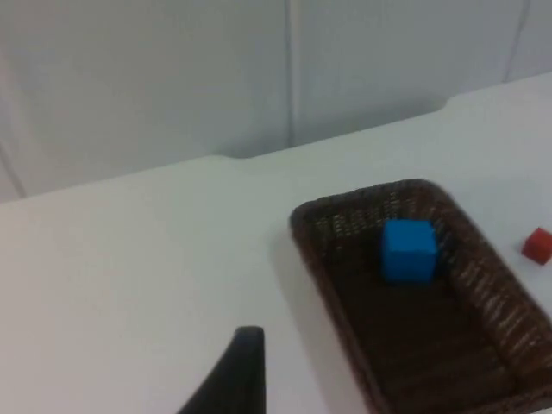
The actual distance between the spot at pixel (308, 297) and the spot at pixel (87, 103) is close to 36.5 centimetres.
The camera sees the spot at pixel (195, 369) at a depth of 53.6 centimetres.
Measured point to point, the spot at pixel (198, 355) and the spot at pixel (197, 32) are 38.6 centimetres apart.
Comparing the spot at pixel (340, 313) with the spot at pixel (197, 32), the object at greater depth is the spot at pixel (197, 32).
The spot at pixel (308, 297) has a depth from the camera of 60.0 centimetres.
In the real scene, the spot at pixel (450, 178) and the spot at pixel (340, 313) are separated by 33.5 centimetres, point to point.
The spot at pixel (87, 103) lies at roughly 66.6 centimetres from the camera.
